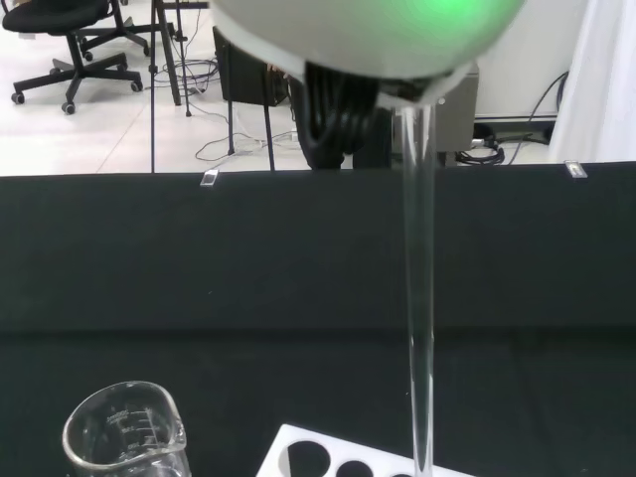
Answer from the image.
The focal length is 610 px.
Identify whichever of point <53, 209> and point <60, 64> lies farther from the camera. -> point <60, 64>
Relative to the camera, is point <201, 41> nearer than point <526, 154>? True or false? -> false
If I drew a straight line from point <60, 64> to point <526, 154>, how long would it be (metres)? -> 2.59 m
Is point <12, 400> further away from the camera than point <179, 91>? True or false? -> false
What distance separates point <605, 353> from the camera (metres)? -> 0.55 m
Point <53, 209> from point <12, 400>, distance (metres)? -> 0.33 m
